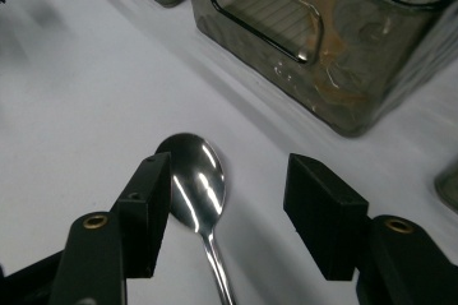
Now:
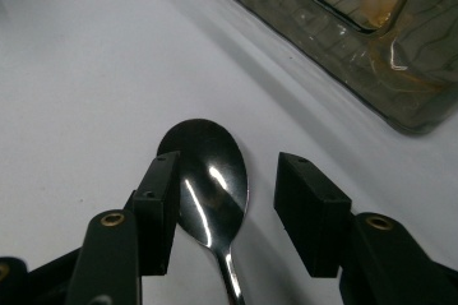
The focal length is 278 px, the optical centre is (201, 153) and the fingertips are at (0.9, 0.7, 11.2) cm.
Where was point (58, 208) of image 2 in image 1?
[75, 211]
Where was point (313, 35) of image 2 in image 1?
[272, 65]
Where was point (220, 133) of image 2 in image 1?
[201, 143]
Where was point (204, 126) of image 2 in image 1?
[189, 138]
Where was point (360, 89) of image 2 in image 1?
[310, 105]
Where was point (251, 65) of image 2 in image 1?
[227, 90]
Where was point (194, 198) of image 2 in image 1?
[183, 195]
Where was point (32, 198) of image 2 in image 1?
[54, 204]
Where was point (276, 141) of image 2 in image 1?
[246, 147]
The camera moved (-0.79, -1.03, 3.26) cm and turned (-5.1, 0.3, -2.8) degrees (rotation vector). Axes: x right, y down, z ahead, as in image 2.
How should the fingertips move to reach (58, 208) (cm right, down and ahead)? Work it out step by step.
In image 1: (75, 211)
Lens distortion: small
Without the rotation = (75, 211) rotated by (5.1, -0.3, 2.8) degrees = (73, 180)
Parallax in y = 180 − 208 = -28 px
Pixels from centre = 180 − 153 = 27 px
Depth = (focal length × move down − pixels from centre × move ahead) / parallax = (278 × (-1.03) − 27 × 3.26) / (-28) = (-286.34 − 88.02) / (-28) = -374.36 / (-28) = 13.4 cm
Right of the camera = (x − centre x) × depth / focal length = (58 − 201) × 13.4 / 278 = -6.9 cm
Down from the camera = (y − centre y) × depth / focal length = (208 − 153) × 13.4 / 278 = 2.7 cm
From the fingertips = (right, down, depth) − fingertips = (-6.9, 2.7, 13.4) − (0.9, 0.7, 11.2) = (-7.8, 2.0, 2.2) cm
Between the fingers? no
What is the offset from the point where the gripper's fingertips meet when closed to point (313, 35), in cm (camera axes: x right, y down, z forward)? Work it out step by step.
In image 1: (272, 65)
Lens distortion: small
Without the rotation = (272, 65) rotated by (5.1, -0.3, 2.8) degrees = (278, 41)
Parallax in x = 278 − 313 = -35 px
Pixels from centre = 278 − 201 = 77 px
Depth = (focal length × move right − pixels from centre × move ahead) / parallax = (278 × (-0.79) − 77 × 3.26) / (-35) = (-219.62 − 251.02) / (-35) = -470.64 / (-35) = 13.4 cm
Right of the camera = (x − centre x) × depth / focal length = (313 − 201) × 13.4 / 278 = 5.4 cm
Down from the camera = (y − centre y) × depth / focal length = (35 − 153) × 13.4 / 278 = -5.7 cm
From the fingertips = (right, down, depth) − fingertips = (5.4, -5.7, 13.4) − (0.9, 0.7, 11.2) = (4.5, -6.4, 2.2) cm
Between the fingers? no
